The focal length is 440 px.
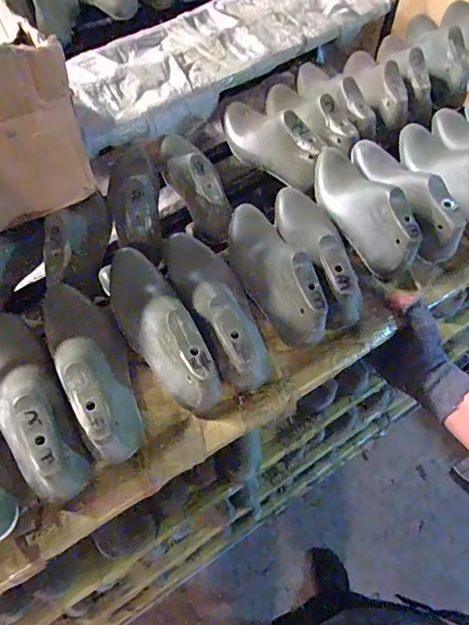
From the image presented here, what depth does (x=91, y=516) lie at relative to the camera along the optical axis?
1.326 feet

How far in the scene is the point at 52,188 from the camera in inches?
24.60

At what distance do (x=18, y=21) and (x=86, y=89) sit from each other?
0.166 m

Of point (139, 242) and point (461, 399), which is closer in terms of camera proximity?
point (461, 399)

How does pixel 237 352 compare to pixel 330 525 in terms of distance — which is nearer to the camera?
pixel 237 352

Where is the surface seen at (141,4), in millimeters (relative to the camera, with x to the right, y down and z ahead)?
(-203, -666, 1048)

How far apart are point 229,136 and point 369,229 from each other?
36.8 centimetres

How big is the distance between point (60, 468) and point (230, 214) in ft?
1.311

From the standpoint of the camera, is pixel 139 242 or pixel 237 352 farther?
pixel 139 242

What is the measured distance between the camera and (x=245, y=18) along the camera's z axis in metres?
0.972

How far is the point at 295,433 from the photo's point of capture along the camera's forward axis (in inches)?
27.12

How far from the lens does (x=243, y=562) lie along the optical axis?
1.262m

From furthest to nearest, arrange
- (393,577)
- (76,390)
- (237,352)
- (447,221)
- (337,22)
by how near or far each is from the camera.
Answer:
(393,577)
(337,22)
(447,221)
(237,352)
(76,390)

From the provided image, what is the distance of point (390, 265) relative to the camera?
57.8cm

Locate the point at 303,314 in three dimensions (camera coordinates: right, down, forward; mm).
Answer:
(76, 4, 487)

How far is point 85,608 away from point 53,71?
796mm

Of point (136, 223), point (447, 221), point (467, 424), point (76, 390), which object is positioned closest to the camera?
point (76, 390)

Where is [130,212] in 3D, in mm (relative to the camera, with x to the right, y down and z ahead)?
(-145, -137, 641)

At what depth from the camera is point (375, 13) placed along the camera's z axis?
1.014 metres

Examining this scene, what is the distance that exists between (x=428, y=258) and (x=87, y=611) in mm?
787

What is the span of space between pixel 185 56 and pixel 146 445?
0.742 m

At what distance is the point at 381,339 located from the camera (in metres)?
0.529

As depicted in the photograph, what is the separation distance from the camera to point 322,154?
0.685 metres
